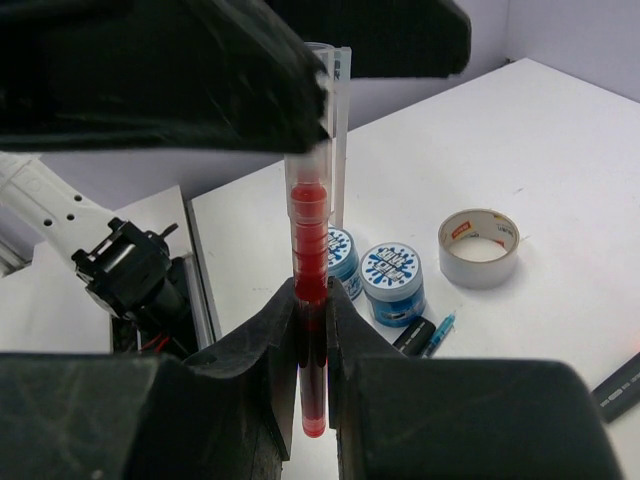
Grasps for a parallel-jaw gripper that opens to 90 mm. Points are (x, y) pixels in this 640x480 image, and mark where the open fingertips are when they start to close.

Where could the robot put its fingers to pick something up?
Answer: [[498, 254], [526, 256]]

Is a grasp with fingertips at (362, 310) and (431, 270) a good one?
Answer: Yes

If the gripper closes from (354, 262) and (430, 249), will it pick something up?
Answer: No

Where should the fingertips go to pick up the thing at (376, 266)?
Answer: [[362, 304], [426, 269]]

